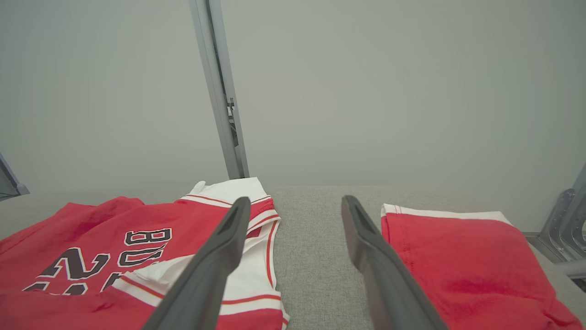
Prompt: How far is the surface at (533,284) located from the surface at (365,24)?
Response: approx. 56.9 cm

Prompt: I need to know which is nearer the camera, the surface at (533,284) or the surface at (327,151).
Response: the surface at (533,284)

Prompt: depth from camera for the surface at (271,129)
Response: approx. 67.6 cm

